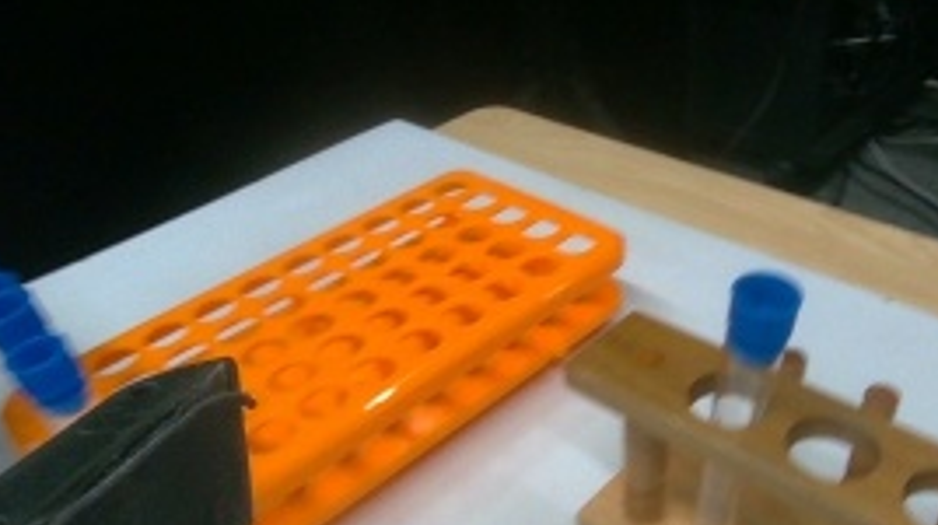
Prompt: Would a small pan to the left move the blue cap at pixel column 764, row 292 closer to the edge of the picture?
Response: Yes

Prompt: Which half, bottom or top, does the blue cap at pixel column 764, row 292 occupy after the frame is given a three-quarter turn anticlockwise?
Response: Bottom

